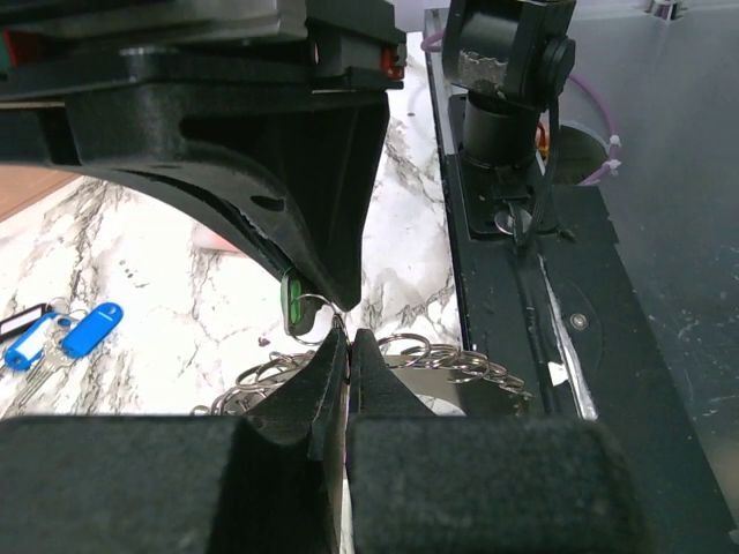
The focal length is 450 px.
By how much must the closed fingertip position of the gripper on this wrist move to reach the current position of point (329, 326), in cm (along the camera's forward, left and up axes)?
(17.5, 2.5, -1.2)

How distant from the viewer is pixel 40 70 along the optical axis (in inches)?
2.88

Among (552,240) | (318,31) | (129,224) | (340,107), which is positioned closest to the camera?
(318,31)

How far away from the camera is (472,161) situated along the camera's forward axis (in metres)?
0.401

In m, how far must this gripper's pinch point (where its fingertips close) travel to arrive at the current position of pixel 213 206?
0.060

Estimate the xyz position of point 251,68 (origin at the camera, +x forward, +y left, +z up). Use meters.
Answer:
(0.085, 0.023, 0.041)

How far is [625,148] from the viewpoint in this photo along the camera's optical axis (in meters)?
0.415

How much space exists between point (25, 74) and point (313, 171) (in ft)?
0.237

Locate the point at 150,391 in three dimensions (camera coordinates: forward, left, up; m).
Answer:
(0.304, 0.151, -0.074)

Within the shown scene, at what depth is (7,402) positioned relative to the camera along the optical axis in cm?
30.6

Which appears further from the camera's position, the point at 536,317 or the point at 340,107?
the point at 536,317

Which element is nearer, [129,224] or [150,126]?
[150,126]

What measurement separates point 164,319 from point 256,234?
0.782 feet

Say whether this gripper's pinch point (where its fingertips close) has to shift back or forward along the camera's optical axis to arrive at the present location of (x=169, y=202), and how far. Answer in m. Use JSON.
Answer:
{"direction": "back", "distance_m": 0.025}

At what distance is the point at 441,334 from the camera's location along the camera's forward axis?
315 mm

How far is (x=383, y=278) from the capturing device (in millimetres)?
348

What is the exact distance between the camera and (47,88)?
0.073m

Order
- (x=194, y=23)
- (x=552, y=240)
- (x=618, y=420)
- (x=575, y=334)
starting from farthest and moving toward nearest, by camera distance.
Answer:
(x=552, y=240) > (x=575, y=334) > (x=618, y=420) > (x=194, y=23)

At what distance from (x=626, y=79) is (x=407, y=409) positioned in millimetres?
537

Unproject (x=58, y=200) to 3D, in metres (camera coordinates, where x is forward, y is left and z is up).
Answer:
(0.430, 0.303, 0.079)

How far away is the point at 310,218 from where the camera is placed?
0.139 metres

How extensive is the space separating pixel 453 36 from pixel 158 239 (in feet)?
0.941

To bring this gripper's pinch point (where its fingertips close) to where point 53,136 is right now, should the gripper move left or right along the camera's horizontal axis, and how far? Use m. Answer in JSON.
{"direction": "left", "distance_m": 0.051}

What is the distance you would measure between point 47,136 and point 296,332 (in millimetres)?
94

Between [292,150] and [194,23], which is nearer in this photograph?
[194,23]

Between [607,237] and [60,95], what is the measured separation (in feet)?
1.200

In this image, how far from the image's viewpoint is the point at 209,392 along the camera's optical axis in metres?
0.300
